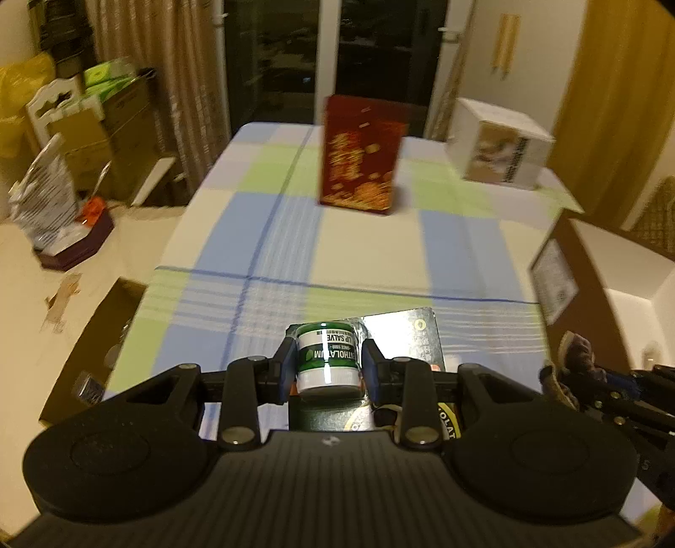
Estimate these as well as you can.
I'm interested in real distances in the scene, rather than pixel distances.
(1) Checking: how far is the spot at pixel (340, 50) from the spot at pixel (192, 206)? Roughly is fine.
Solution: 145 cm
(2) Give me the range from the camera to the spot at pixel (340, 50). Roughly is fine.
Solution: 139 cm
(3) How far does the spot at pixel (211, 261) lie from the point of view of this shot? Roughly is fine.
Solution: 39 cm
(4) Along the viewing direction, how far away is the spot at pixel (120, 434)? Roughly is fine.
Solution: 5 cm
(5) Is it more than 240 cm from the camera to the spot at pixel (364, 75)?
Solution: nope
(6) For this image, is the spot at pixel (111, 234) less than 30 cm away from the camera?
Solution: nope
